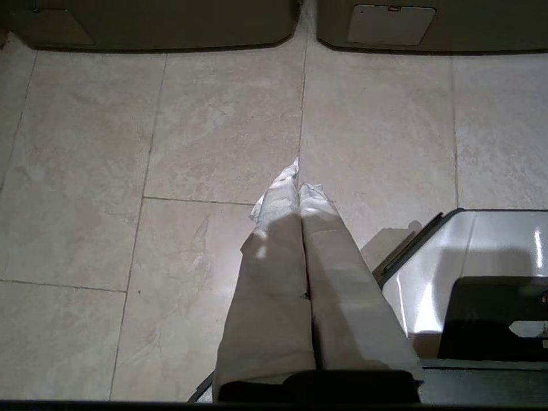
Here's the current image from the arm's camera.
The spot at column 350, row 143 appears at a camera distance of 848 millimeters.
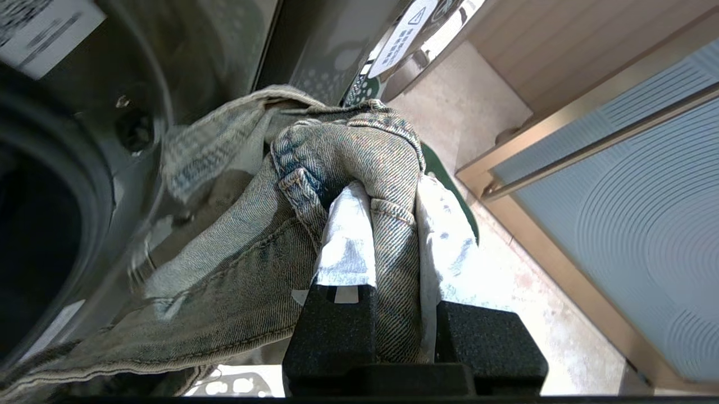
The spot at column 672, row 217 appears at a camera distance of 838 millimeters.
